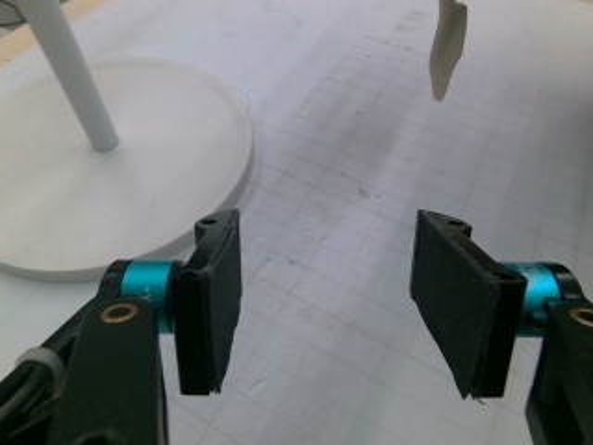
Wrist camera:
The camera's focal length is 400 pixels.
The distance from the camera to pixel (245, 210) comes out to 26.3cm.
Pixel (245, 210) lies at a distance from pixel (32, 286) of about 13.1cm.
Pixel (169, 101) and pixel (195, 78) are 3.3cm apart.
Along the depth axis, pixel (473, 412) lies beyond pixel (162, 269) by 11.3cm.
